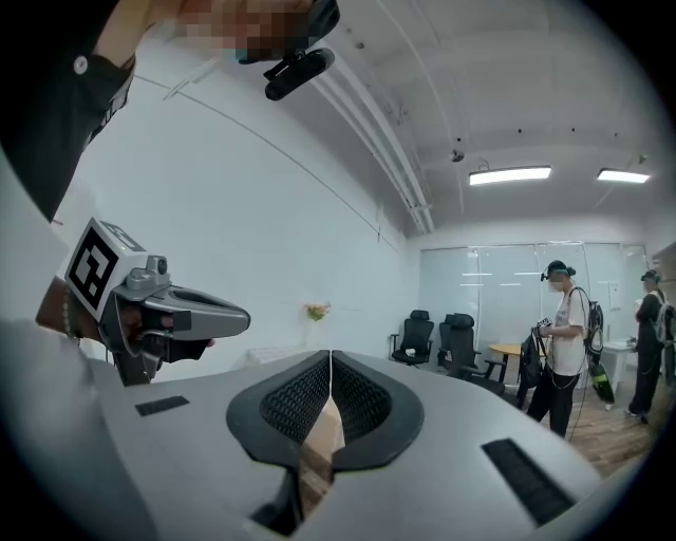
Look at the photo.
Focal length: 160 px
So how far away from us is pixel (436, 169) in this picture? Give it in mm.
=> 2222 mm.
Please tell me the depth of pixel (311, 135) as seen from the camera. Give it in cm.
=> 123.4 cm.
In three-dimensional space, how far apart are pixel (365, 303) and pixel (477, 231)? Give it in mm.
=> 2494 mm.
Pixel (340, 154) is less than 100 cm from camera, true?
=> No.
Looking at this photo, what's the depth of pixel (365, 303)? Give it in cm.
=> 182.3 cm.
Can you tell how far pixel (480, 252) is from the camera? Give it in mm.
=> 2220 mm.
